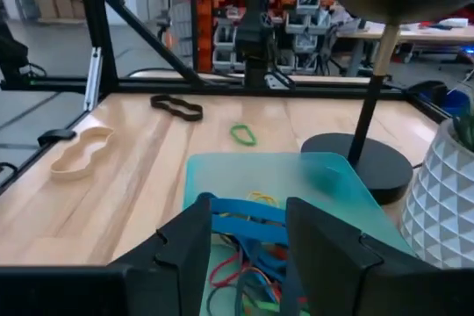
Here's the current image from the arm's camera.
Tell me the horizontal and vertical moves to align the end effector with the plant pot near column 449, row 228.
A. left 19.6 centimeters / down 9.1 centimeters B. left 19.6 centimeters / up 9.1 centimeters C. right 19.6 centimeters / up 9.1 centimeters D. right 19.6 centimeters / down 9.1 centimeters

D. right 19.6 centimeters / down 9.1 centimeters

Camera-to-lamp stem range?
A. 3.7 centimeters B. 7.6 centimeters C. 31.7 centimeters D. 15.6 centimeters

C. 31.7 centimeters

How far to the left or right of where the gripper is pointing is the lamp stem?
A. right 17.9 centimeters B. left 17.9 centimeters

A. right 17.9 centimeters

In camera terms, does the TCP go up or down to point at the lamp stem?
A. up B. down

A. up

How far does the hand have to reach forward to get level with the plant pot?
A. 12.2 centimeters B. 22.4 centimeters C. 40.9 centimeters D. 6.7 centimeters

A. 12.2 centimeters

